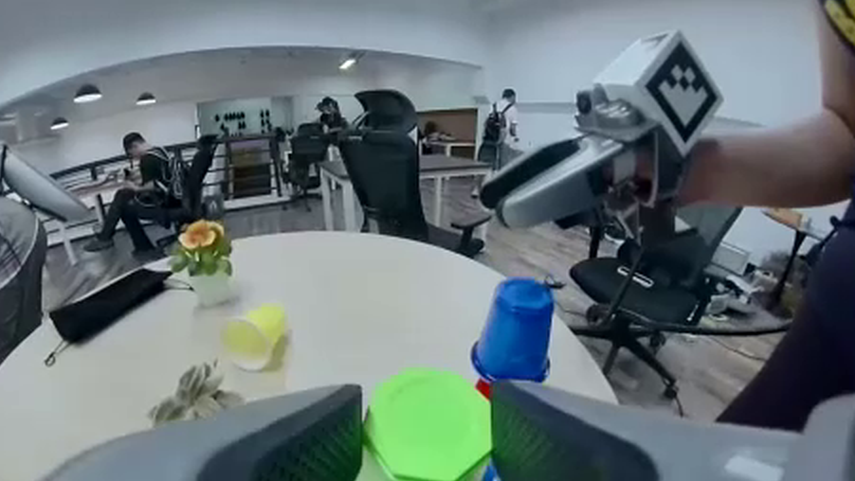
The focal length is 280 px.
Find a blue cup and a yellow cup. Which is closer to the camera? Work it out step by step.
Blue cup: at (514, 343), depth ≈ 21.2 cm
Yellow cup: at (253, 336), depth ≈ 30.8 cm
Comparison: 21.2 < 30.8
Closer: blue cup
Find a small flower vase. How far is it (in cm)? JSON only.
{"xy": [215, 288], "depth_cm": 41.6}
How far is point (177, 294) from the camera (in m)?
0.455
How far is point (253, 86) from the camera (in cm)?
372.6
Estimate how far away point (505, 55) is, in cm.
409.6
